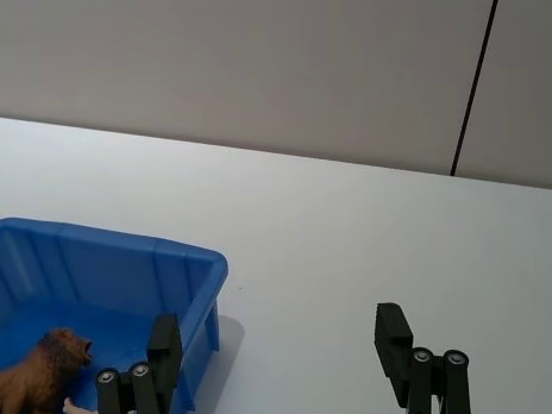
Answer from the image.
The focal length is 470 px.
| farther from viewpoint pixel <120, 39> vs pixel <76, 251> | pixel <120, 39> |
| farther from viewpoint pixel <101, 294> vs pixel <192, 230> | pixel <192, 230> |
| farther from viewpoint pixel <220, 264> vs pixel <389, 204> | pixel <389, 204> |
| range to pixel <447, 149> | 49 centimetres |
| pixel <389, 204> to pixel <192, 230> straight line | 19 centimetres |
